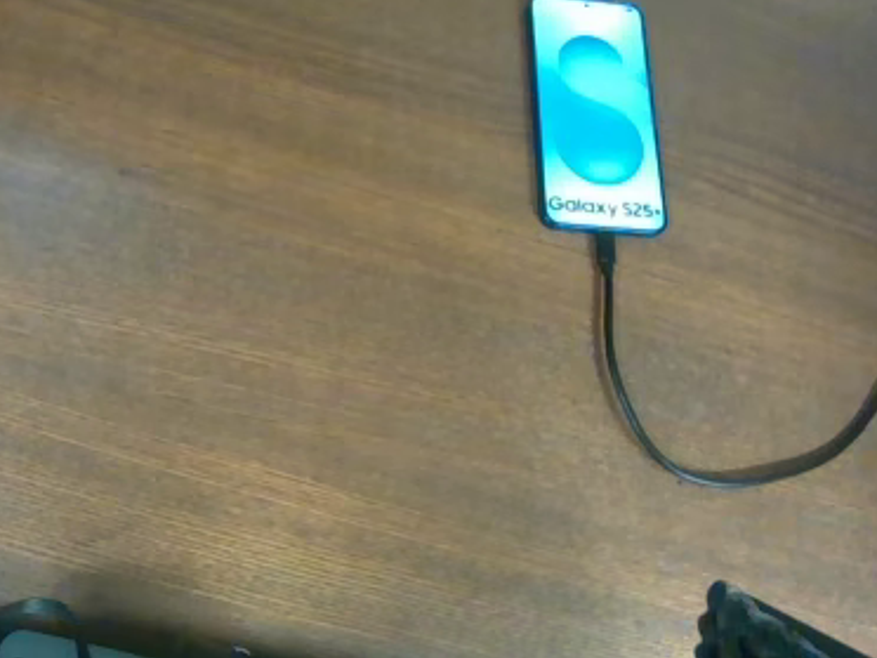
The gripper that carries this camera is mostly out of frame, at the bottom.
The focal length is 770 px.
Teleop check: in the wrist view, should I jog up or down to line up with the phone, and how far? Reply in plain English.
In tool coordinates, the vertical delta from the gripper's pointing axis to the phone is 0.9 inches up.
Which way is the phone from the fingertips, left or right, and how far? Reply in plain English.
To be in line with the phone, the fingertips should slide 5.8 inches right.
How much distance separates the camera from the phone? Reply in plain English.
Seen from the camera, the phone lies at a depth of 18.1 inches.
